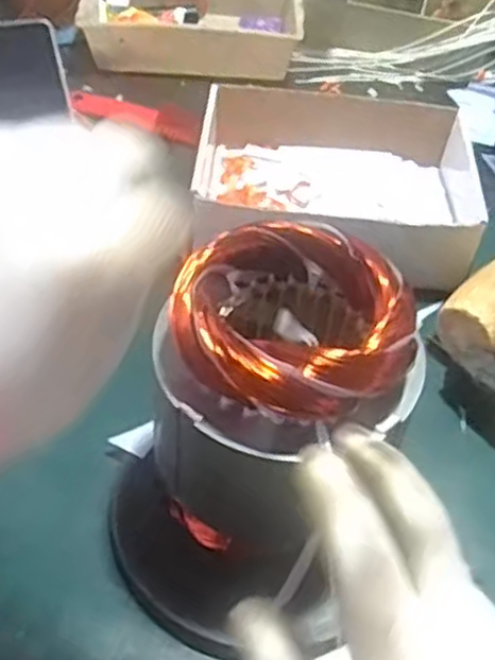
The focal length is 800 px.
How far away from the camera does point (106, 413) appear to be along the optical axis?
57.0 cm

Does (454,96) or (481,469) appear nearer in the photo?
(481,469)

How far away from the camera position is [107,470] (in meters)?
0.553

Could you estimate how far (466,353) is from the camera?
614mm

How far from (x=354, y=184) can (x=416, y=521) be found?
522mm

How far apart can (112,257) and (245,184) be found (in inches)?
20.93

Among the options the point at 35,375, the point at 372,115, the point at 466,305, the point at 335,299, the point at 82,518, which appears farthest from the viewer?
the point at 372,115

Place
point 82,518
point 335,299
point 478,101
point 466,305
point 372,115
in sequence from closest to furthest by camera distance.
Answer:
1. point 335,299
2. point 82,518
3. point 466,305
4. point 372,115
5. point 478,101

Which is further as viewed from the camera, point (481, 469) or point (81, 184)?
point (481, 469)

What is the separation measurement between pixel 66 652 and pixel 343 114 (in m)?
0.528

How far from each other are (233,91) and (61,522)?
439 millimetres

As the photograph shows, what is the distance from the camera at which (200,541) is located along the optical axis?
513mm

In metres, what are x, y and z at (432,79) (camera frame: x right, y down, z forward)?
(0.222, -0.302, 0.928)

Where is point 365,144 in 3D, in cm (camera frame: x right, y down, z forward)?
(11.8, -18.5, 78.1)

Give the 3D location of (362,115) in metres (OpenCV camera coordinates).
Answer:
(0.113, -0.212, 0.768)

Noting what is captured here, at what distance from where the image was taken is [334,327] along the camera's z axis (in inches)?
19.13

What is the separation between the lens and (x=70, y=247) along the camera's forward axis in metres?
0.227

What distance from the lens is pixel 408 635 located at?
257 mm

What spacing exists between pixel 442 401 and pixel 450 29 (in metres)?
0.506

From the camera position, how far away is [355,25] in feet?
3.105

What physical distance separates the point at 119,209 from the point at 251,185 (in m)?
0.521

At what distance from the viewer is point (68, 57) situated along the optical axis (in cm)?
96.6
